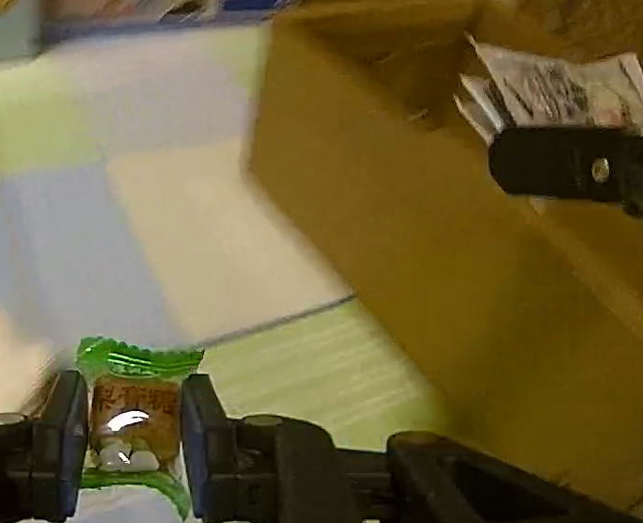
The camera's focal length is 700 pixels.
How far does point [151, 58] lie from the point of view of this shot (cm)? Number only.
59.6
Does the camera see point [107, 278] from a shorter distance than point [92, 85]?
Yes.
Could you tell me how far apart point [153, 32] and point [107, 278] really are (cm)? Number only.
33.1
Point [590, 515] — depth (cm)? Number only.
7.7
